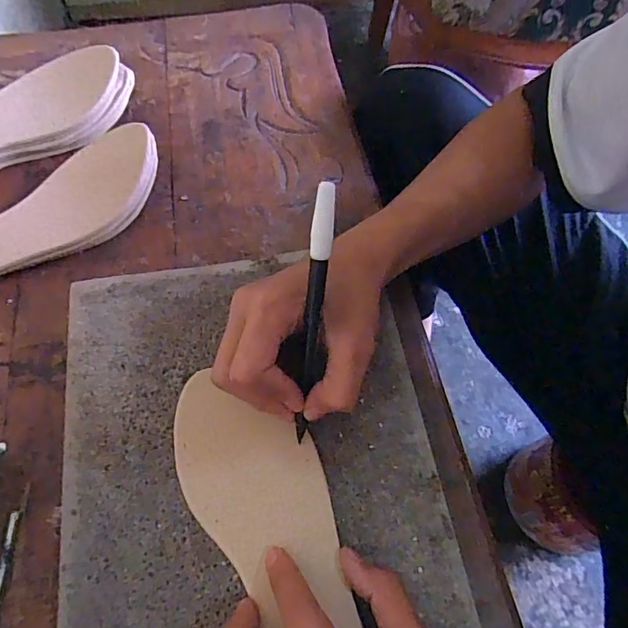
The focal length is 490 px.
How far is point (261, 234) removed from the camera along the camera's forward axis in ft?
1.308

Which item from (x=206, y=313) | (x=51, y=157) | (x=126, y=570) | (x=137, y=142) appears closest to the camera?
(x=126, y=570)

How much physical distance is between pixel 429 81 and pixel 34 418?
1.398 feet

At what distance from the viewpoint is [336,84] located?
19.27 inches

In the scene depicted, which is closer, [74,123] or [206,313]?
[206,313]

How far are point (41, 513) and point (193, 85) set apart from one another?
396mm

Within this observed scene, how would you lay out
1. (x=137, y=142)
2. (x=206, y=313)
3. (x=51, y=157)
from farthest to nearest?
(x=51, y=157)
(x=137, y=142)
(x=206, y=313)

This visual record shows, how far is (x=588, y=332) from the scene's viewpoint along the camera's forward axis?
1.606 ft

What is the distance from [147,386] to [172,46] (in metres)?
0.386

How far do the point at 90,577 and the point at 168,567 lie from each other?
0.041 meters

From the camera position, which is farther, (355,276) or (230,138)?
(230,138)

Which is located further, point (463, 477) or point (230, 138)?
point (230, 138)

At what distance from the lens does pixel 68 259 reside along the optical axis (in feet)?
1.258

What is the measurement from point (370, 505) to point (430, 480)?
4.0 centimetres

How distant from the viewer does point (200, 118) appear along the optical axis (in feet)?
1.521

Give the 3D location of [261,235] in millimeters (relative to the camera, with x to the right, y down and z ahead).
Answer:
(-43, -63, 398)

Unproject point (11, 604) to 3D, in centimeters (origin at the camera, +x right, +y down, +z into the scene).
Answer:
(-16.7, 16.0, 27.2)

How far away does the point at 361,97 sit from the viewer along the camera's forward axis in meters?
0.472

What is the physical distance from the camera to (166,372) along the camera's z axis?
1.061 feet

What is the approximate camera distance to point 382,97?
1.532ft

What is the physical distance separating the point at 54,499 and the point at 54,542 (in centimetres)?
2.4

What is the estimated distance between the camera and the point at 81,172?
1.287ft

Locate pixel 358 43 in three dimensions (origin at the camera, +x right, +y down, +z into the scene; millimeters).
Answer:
(113, -687, 1252)
